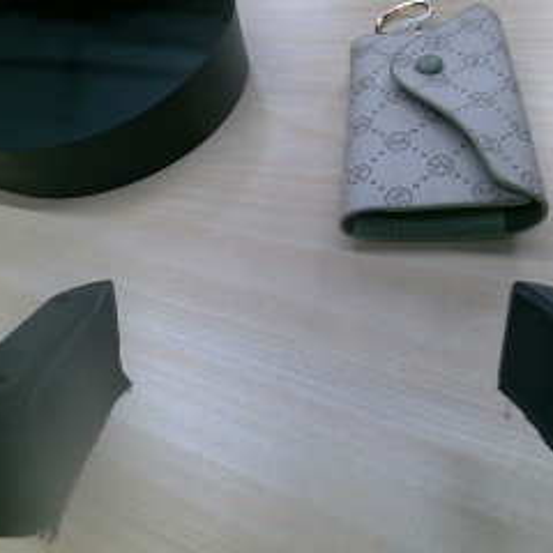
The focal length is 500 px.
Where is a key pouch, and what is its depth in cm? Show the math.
Location: (436, 127)
Opposite edges: (349, 123), (526, 123)
Apparent size = 526 - 349 = 177 px
Actual size ≈ 6.1 cm
Distance from the camera = focal length * actual size / apparent size = 500 * 6.1 / 177 = 17.2 cm
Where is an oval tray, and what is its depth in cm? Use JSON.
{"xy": [67, 162], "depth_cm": 20.7}
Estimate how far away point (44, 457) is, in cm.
6.9
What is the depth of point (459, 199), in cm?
15.9
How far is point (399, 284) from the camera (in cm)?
16.9
